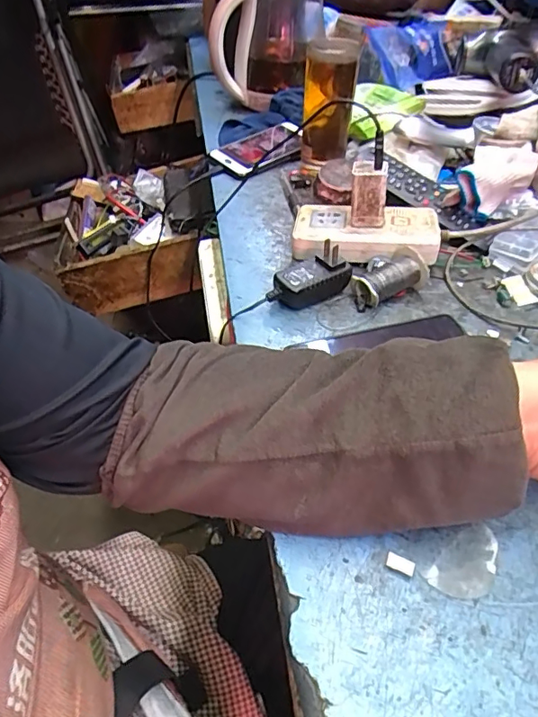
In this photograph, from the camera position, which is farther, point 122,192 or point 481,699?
point 122,192

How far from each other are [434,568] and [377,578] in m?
0.036

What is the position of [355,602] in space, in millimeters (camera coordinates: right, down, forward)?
(50, 142, 301)

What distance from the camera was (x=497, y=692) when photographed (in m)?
0.272

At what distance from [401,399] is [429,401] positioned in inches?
0.60

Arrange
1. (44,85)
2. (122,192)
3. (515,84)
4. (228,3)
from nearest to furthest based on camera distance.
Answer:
(515,84) < (228,3) < (122,192) < (44,85)

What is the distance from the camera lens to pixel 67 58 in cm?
164.2

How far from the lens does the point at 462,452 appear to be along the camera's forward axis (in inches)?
11.03

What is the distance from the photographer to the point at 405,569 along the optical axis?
1.027 feet

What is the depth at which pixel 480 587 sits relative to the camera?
0.308m

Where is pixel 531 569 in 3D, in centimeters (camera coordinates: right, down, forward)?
(16.0, 12.9, 31.9)

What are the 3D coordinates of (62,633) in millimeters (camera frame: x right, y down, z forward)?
(-130, 173, 320)

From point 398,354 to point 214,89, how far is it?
0.788 meters

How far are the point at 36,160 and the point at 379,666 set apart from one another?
199.5 cm

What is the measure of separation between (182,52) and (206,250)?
1002 mm

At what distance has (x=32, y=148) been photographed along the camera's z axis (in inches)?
70.73

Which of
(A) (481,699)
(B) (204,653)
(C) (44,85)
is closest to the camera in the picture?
(A) (481,699)

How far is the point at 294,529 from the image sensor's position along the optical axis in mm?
322

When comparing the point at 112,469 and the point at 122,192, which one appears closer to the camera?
the point at 112,469

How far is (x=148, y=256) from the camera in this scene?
0.761m

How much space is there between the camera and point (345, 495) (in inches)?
11.70

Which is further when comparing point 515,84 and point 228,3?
point 228,3

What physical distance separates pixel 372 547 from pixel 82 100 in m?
1.830
